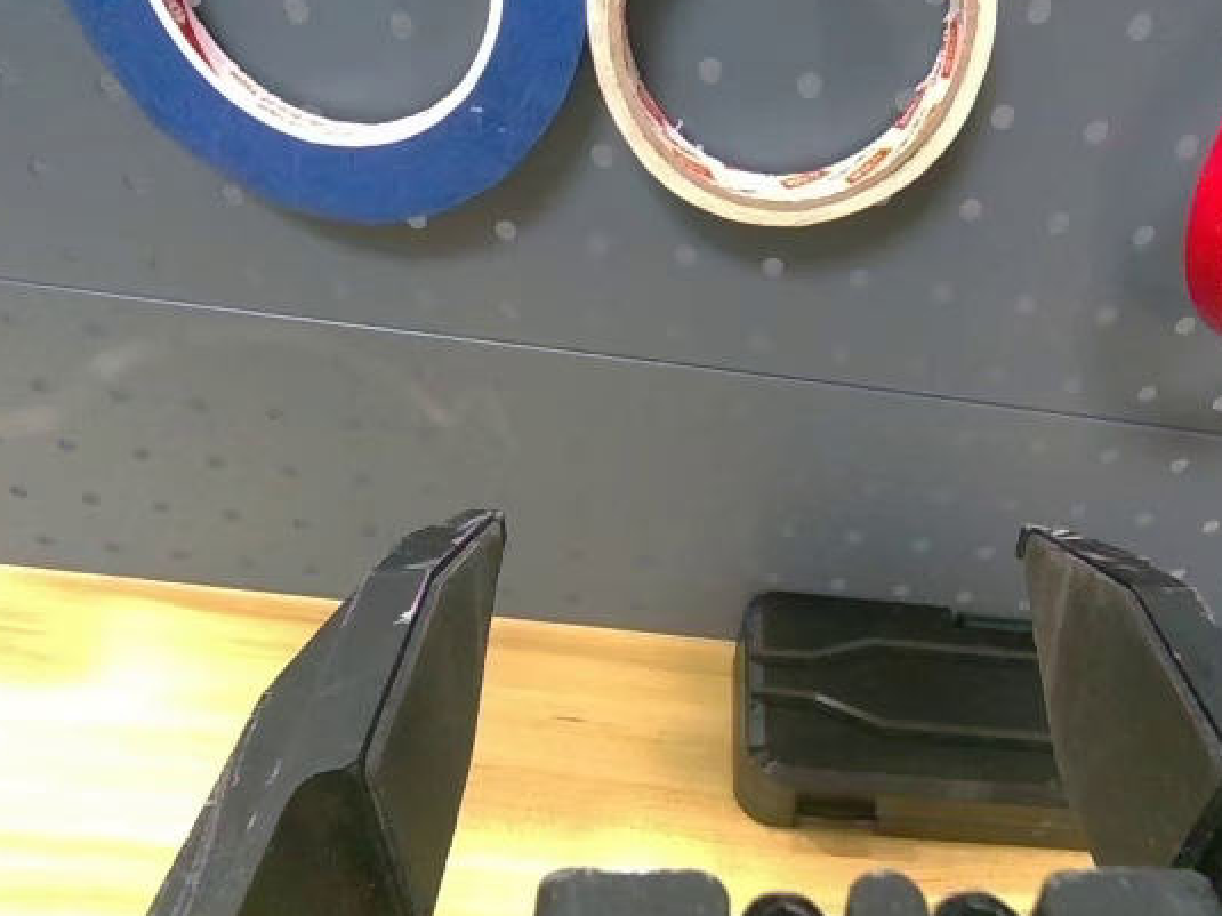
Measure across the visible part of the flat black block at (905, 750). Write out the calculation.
Real span: about 8.5 cm
Edge pixels: (899, 835), (917, 603)
Span in pixels = sqrt((917 - 899)^2 + (835 - 603)^2) = 233 px
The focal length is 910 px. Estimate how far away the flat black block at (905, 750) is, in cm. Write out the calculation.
Depth = focal length * real span / span in pixels = 910 * 8.5 / 233 = 33.2 cm
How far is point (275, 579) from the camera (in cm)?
34.1
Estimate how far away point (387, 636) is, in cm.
9.0
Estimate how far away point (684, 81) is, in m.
0.218
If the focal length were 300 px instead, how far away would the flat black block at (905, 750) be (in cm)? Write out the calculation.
Depth = focal length * real span / span in pixels = 300 * 8.5 / 233 = 10.9 cm
